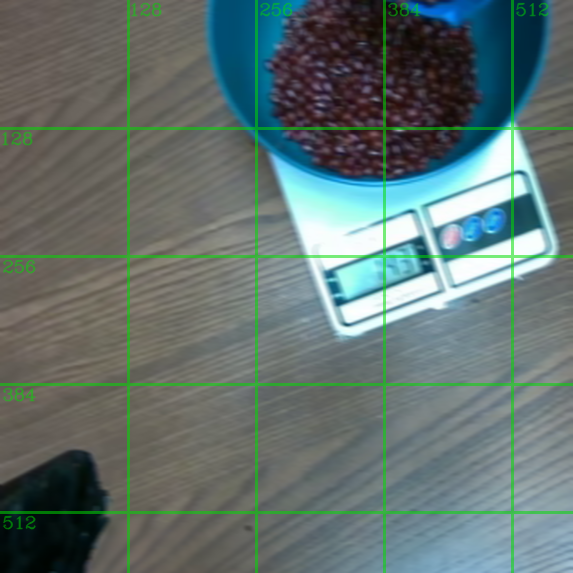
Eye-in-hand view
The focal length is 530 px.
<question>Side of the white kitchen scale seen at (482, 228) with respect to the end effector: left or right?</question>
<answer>right</answer>
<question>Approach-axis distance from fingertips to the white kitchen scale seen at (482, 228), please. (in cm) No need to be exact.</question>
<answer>25 centimetres</answer>
